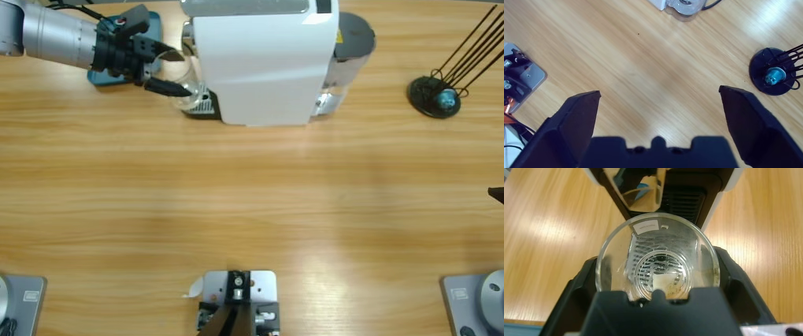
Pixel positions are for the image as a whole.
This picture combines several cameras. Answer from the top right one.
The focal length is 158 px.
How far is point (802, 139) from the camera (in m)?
0.35
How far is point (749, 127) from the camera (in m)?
0.09
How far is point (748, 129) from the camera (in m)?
0.09
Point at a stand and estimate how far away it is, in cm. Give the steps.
Position in the image: (758, 67)
Endpoints: (785, 50), (794, 89)
Apparent span = sqrt((794 - 785)^2 + (89 - 50)^2) = 40 px
Physical span ≈ 9.2 cm
Depth = focal length * physical span / apparent span = 158 * 9.2 / 40 = 36.3 cm
